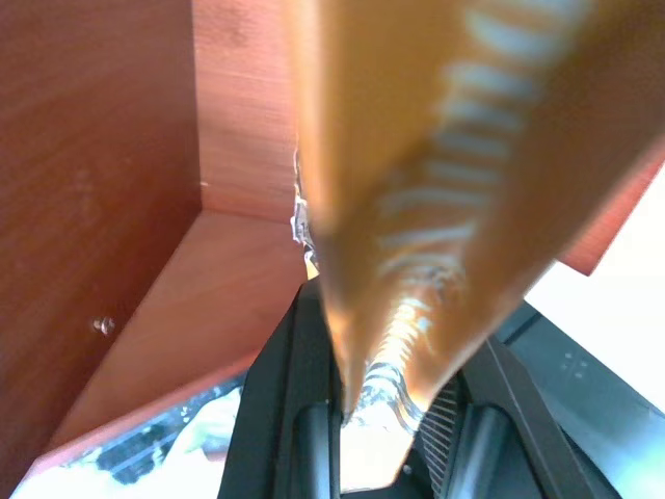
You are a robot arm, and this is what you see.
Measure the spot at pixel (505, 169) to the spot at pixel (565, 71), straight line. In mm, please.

roughly 21 millimetres

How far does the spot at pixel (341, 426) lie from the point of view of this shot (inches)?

roughly 2.8 inches

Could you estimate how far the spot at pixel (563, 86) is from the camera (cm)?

roughly 7.6 centimetres

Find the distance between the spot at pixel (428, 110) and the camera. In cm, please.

roughly 7.7 centimetres

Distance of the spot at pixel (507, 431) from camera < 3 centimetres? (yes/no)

no

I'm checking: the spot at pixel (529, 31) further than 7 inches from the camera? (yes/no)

no

